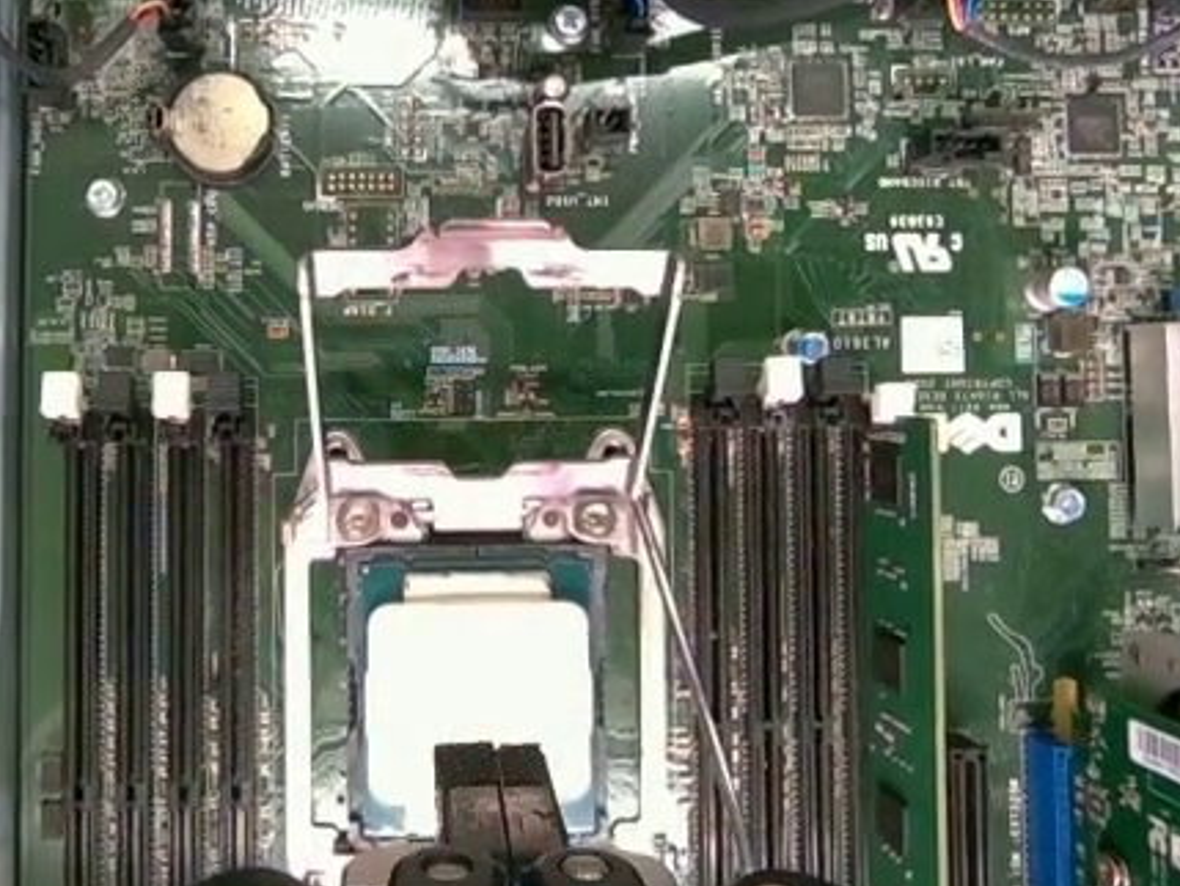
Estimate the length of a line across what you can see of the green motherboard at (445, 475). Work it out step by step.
Actual span ≈ 22.6 cm
Endpoints: (26, 465), (1137, 494)
Span in pixels = √((1137 - 26)² + (494 - 465)²) = 1111 px
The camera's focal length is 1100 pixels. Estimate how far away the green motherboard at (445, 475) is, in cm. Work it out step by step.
Distance from the camera = focal length × actual span / span in pixels = 1100 × 22.6 / 1111 = 22.4 cm
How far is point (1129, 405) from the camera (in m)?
0.223
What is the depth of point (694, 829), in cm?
21.6
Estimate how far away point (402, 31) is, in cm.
22.4
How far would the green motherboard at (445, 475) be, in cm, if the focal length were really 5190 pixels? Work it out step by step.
Distance from the camera = focal length × actual span / span in pixels = 5190 × 22.6 / 1111 = 105.6 cm
